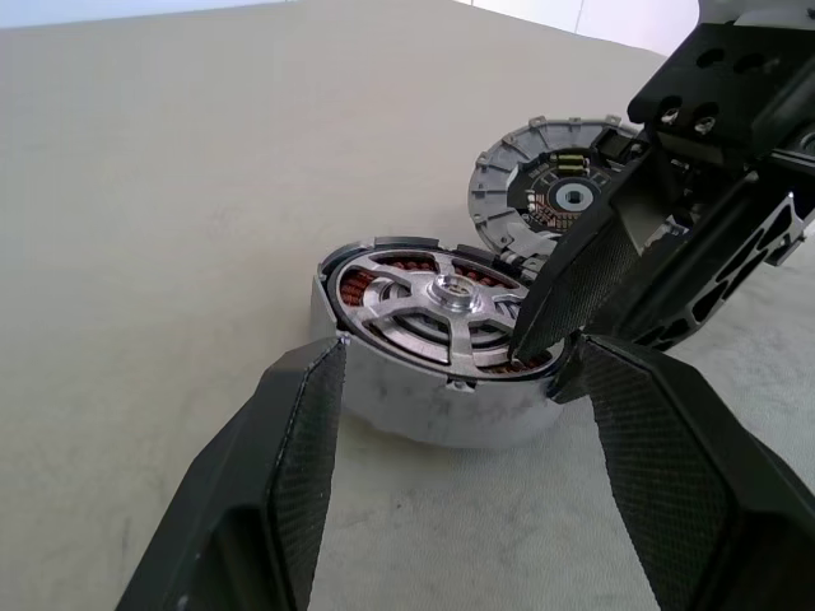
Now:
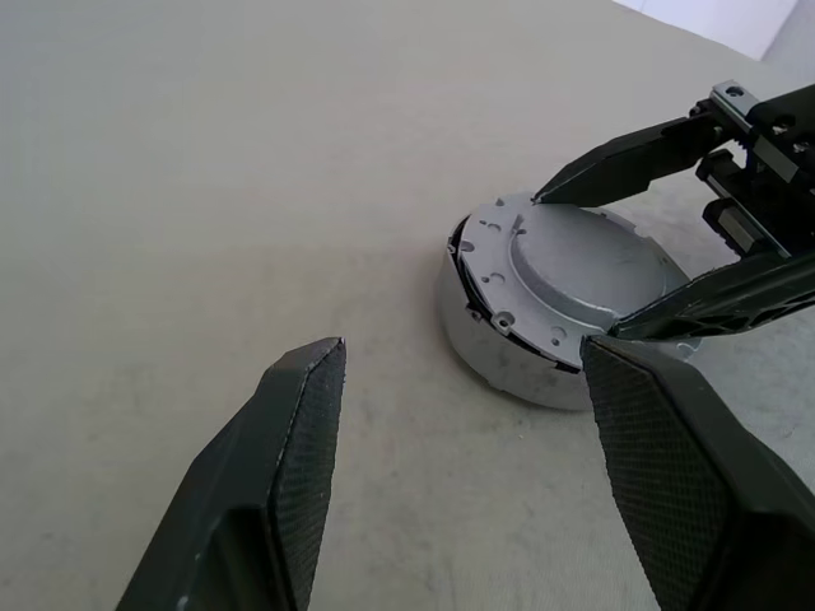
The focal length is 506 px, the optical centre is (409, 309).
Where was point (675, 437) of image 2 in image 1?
on the gripper
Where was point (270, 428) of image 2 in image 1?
on the gripper
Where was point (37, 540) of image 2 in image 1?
out of view
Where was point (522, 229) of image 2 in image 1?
moved
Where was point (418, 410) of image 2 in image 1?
[332, 515]
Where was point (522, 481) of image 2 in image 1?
[445, 581]
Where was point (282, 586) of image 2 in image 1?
on the gripper
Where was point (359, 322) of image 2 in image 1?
hidden
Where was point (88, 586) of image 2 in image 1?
out of view
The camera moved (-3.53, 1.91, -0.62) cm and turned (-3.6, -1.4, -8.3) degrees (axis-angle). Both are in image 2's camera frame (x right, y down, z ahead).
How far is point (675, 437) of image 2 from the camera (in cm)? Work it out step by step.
Match in image 1: it moves with the camera, so can't triangulate
Estimated depth ≈ 6.7 cm
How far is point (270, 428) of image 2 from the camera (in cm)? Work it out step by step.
Match in image 1: it moves with the camera, so can't triangulate
Estimated depth ≈ 6.7 cm
